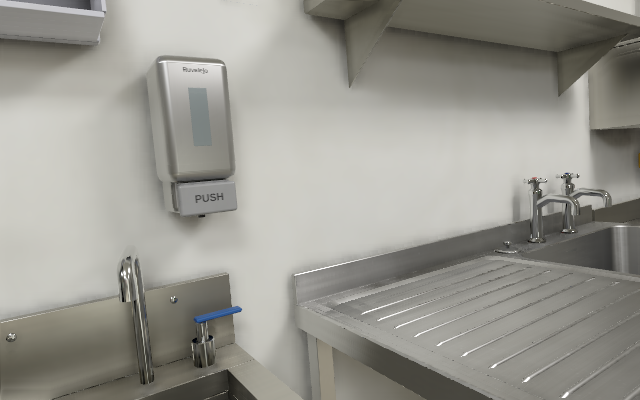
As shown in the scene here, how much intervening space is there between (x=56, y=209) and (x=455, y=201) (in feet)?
2.910

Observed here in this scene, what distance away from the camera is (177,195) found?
647mm

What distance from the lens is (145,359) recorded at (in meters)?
0.631

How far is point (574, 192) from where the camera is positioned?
1.279 meters

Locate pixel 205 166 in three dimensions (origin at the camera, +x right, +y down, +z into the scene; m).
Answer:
(-0.176, -0.051, 0.642)

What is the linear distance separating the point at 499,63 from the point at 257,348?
99.7 centimetres

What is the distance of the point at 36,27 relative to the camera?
54.8cm

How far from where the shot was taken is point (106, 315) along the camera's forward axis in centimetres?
64.6

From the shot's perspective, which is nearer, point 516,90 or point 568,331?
point 568,331

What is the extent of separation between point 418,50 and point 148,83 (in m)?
0.645

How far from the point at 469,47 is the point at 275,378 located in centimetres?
95.4

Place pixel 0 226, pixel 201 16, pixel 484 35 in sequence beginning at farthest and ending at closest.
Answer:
pixel 484 35, pixel 201 16, pixel 0 226

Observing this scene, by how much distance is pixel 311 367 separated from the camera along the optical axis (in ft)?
2.723

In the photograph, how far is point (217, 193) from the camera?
64.7 centimetres

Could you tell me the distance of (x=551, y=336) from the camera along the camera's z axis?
2.007ft

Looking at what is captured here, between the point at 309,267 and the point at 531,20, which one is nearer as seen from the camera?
the point at 309,267

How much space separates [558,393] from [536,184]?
2.774 ft

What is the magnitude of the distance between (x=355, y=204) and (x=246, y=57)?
1.236 ft

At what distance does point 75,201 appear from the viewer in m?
0.632

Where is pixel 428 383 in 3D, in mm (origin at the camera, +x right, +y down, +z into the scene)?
(141, 238, 543)

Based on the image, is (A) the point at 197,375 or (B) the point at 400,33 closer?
(A) the point at 197,375

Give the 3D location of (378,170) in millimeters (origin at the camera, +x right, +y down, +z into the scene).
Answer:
(133, -67, 955)

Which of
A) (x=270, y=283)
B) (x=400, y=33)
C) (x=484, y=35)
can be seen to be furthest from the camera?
(x=484, y=35)
